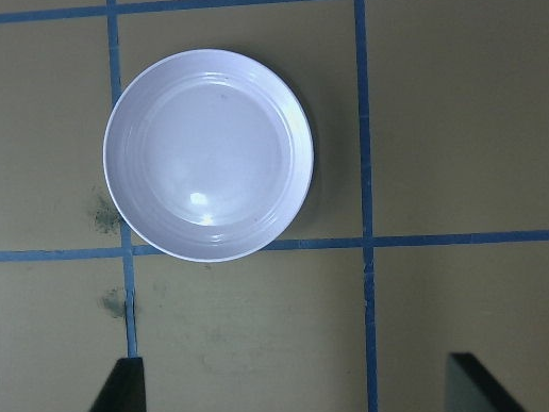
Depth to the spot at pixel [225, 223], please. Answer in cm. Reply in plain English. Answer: From the viewpoint of this photo, the spot at pixel [225, 223] is 48.4 centimeters away.
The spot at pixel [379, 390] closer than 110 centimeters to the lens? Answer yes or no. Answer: Yes
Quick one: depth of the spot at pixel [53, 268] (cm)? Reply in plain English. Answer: The spot at pixel [53, 268] appears at a camera distance of 50.0 centimeters.
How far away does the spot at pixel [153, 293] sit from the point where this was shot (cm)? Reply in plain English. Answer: Looking through the camera, the spot at pixel [153, 293] is about 49.8 centimeters away.
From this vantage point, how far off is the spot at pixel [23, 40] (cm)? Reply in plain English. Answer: The spot at pixel [23, 40] sits 47.7 centimeters from the camera.
